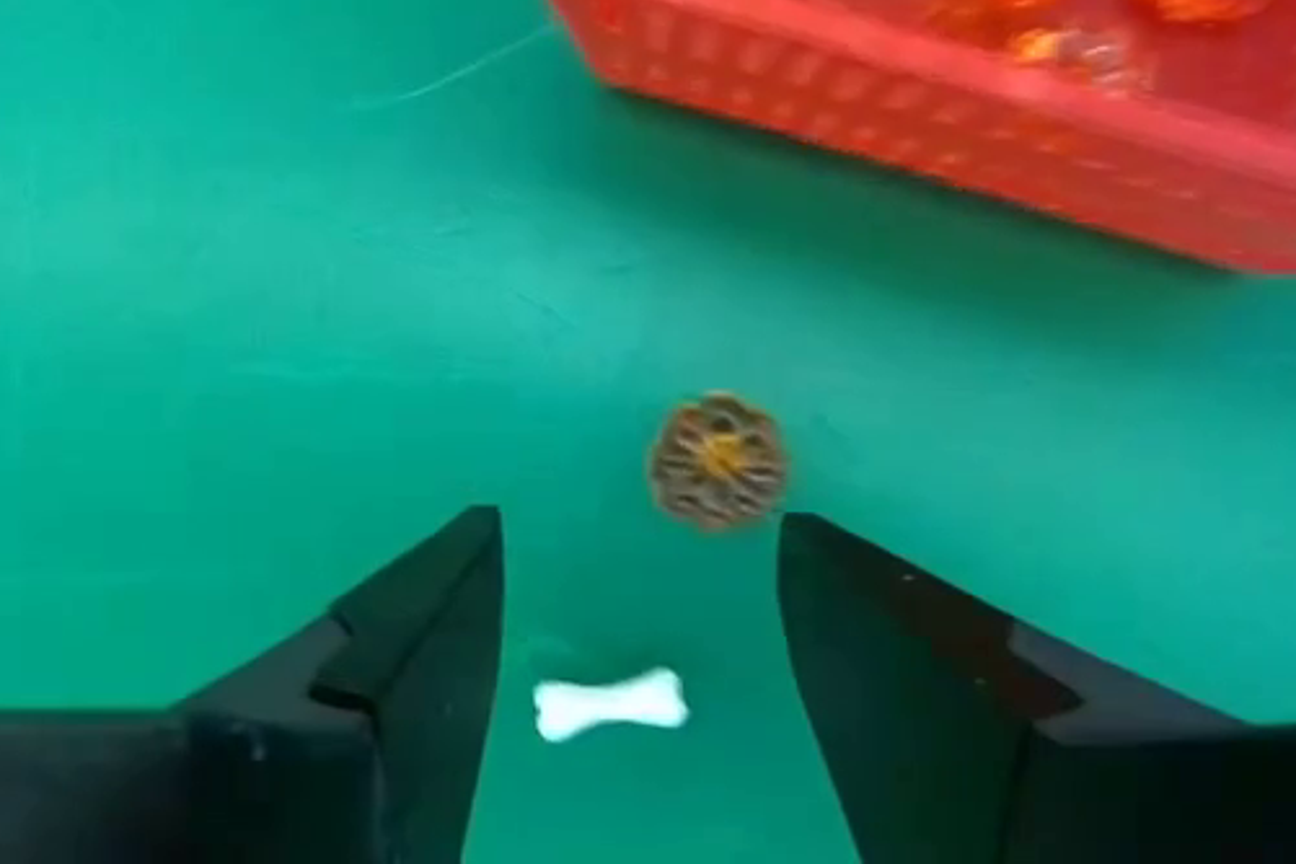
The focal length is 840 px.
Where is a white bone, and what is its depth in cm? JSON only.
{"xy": [611, 704], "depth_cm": 14.6}
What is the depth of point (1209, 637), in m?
0.139
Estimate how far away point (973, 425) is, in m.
0.144
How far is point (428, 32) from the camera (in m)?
0.158
